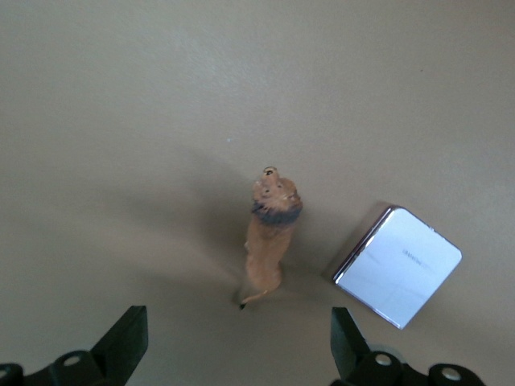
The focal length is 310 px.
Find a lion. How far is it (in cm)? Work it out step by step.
Pixel: (269, 241)
Edges: (247, 233), (291, 240)
Span in the image = √((291 - 247)² + (240 - 233)²) = 45 px
Real span ≈ 3.5 cm
Depth = focal length · real span / span in the image = 310 · 3.5 / 45 = 24.1 cm
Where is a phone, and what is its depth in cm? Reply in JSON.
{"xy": [398, 265], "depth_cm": 28.1}
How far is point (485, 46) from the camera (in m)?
0.26
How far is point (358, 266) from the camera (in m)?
0.28
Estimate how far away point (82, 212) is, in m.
0.27
